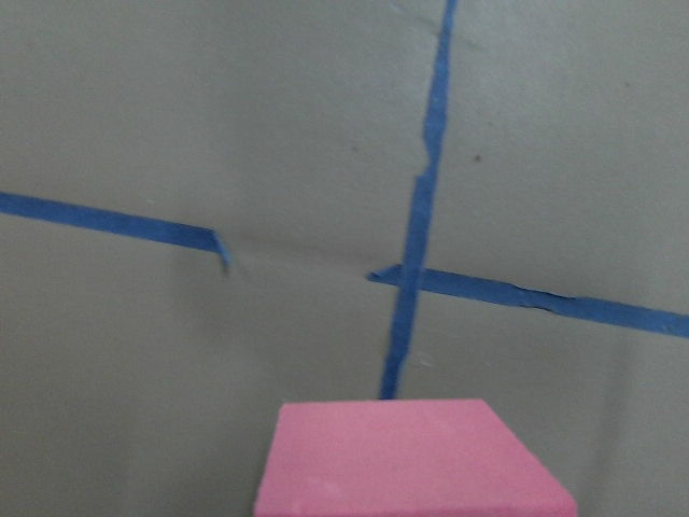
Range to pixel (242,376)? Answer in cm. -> roughly 22.5 cm
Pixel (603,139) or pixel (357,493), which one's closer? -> pixel (357,493)
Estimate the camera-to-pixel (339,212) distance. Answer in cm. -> roughly 22.6 cm
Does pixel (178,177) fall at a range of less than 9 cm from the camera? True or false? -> false
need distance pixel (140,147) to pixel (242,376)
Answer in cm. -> roughly 11.6 cm
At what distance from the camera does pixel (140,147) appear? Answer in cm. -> roughly 23.1 cm
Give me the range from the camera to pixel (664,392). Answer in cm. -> roughly 21.7 cm
